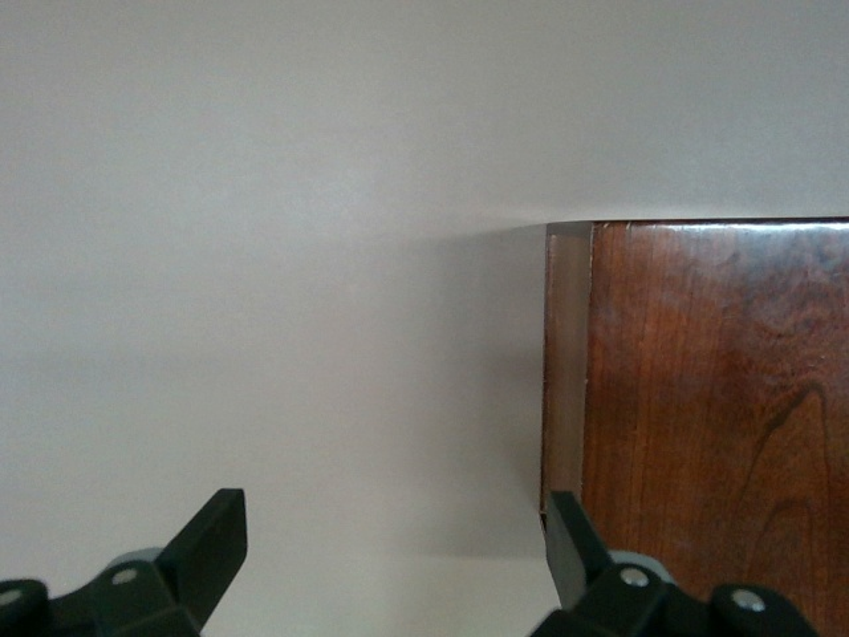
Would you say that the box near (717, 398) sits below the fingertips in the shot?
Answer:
no
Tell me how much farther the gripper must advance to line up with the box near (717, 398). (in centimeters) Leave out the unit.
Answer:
20.1
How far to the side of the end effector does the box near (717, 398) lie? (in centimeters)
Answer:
21.6 to the right
